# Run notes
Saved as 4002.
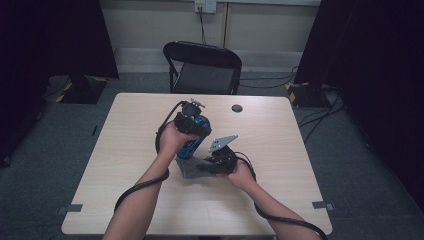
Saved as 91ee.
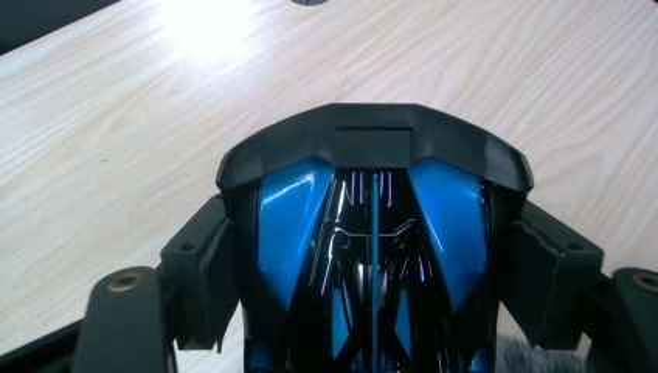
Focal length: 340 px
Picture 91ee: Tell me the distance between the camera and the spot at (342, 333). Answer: 71 mm
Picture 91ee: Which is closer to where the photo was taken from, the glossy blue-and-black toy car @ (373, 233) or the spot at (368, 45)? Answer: the glossy blue-and-black toy car @ (373, 233)
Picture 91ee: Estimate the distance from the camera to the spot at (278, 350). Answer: 74 mm
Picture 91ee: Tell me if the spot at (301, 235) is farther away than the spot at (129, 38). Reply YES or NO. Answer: NO
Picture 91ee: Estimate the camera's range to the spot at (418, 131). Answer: 70 mm
